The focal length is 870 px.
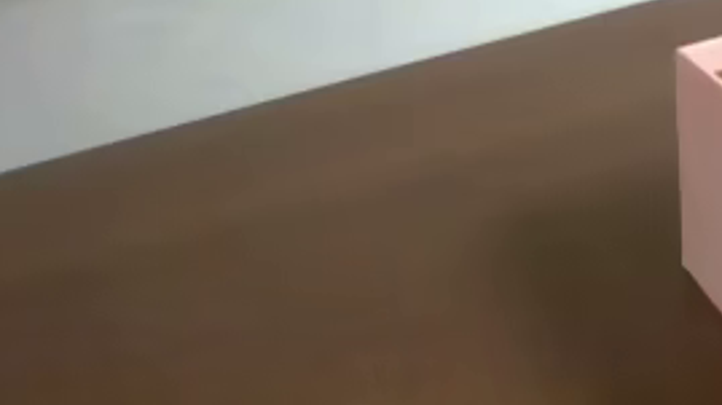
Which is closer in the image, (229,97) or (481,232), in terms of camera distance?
(481,232)

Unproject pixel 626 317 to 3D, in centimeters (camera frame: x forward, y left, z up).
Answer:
(35.8, -11.0, -4.8)

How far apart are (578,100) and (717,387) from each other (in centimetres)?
24.6

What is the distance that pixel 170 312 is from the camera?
17.10 inches

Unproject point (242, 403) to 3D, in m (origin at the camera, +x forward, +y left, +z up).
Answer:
(0.368, 0.050, -0.085)

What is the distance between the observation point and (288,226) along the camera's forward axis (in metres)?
0.48

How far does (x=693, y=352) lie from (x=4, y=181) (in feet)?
1.57

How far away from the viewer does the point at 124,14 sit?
0.59 metres

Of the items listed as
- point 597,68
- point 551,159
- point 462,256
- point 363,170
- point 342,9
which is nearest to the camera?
point 462,256

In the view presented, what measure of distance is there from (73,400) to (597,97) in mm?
335

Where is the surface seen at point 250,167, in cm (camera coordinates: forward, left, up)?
(54.7, 6.9, 2.2)

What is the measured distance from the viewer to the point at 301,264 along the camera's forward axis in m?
0.45

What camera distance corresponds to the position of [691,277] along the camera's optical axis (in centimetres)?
36.9

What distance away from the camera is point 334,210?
0.48 m

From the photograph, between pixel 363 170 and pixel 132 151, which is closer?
pixel 363 170

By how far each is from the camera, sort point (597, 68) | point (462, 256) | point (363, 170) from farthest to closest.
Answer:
point (597, 68), point (363, 170), point (462, 256)

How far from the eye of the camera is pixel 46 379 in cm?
41.3

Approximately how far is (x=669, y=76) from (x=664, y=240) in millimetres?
165

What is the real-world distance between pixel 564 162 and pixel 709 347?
0.16 meters

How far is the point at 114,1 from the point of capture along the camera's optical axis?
0.58m

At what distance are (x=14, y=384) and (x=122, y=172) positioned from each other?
198 millimetres

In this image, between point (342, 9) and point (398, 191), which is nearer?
point (398, 191)

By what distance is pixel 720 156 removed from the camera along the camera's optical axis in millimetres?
308
